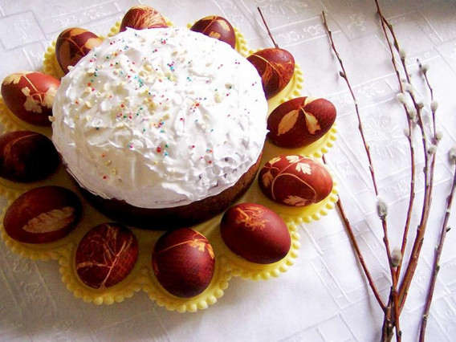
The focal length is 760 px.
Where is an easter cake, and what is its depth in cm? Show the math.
Position in the image: (161, 127)
Edge pixels: (52, 125), (266, 128)
Apparent span = sqrt((266 - 52)^2 + (128 - 125)^2) = 214 px
Real span: about 15.1 cm
Distance from the camera = focal length * real span / apparent span = 760 * 15.1 / 214 = 53.6 cm
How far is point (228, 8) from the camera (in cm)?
75.2
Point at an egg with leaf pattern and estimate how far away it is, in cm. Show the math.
Position in the image: (295, 181)
Edge pixels: (258, 177), (332, 185)
Apparent span = sqrt((332 - 258)^2 + (185 - 177)^2) = 74 px
Real span: about 5.5 cm
Distance from the camera = focal length * real span / apparent span = 760 * 5.5 / 74 = 56.5 cm
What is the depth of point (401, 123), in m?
0.691
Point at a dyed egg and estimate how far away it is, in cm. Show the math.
Position in the image: (42, 215)
Edge pixels: (3, 226), (81, 203)
Apparent span = sqrt((81 - 3)^2 + (226 - 203)^2) = 81 px
Real span: about 5.9 cm
Distance from the camera = focal length * real span / apparent span = 760 * 5.9 / 81 = 55.4 cm
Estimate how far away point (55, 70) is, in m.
0.636
